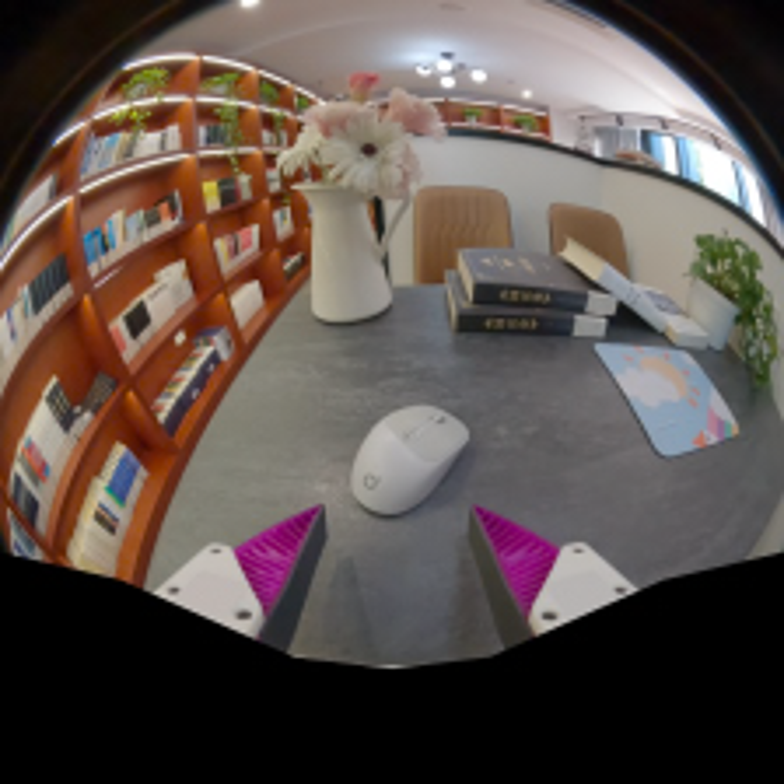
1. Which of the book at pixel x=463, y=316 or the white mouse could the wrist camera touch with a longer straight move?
the book
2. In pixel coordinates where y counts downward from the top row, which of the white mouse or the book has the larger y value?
the white mouse
